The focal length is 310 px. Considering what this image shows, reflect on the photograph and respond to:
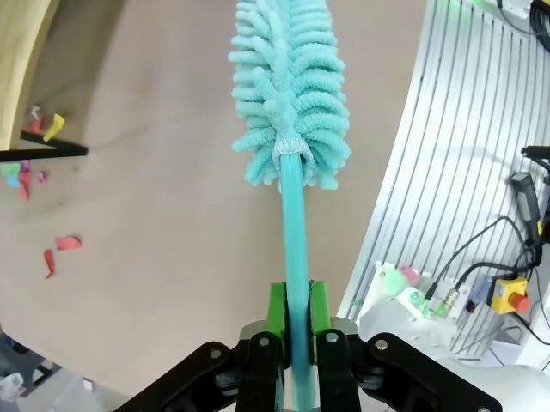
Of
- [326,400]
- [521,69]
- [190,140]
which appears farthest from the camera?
[521,69]

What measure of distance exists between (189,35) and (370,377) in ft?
1.32

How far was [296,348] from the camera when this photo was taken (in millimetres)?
122

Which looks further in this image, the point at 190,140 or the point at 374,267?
the point at 374,267

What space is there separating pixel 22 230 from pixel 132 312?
0.23m

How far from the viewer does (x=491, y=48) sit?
1.596 ft

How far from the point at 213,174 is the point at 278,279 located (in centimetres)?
15.9

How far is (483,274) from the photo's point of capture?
0.57m

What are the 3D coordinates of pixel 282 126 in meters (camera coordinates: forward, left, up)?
(0.135, -0.002, 0.038)

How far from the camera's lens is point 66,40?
332 millimetres

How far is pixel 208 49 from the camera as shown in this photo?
0.35 meters

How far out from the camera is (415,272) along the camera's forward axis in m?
0.55

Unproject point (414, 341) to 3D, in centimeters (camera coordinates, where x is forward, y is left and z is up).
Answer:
(43.2, -21.5, -20.5)

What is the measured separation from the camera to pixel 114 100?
0.35m

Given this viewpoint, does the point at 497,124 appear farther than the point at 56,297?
Yes

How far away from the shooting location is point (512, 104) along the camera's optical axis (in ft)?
1.67

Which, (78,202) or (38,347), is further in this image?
(38,347)

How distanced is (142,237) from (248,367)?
0.35m

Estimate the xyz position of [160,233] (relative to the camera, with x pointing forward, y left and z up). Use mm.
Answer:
(389, 155, -29)

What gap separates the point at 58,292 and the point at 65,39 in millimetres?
392

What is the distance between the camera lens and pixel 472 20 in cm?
47.4

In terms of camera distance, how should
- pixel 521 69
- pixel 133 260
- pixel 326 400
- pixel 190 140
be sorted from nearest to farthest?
pixel 326 400, pixel 190 140, pixel 133 260, pixel 521 69

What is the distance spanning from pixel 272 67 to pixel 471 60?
0.58 meters
